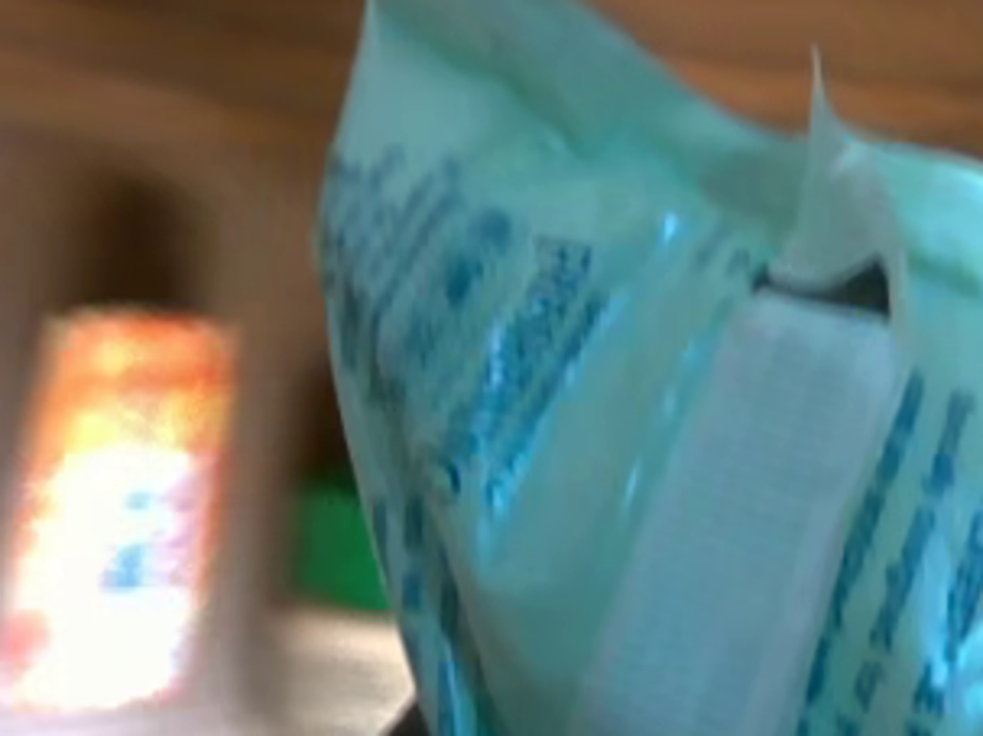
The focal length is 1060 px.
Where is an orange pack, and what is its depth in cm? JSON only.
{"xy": [111, 536], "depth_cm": 19.8}
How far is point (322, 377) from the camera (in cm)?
26.7
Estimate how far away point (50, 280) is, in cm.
23.7
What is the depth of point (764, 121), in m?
0.328
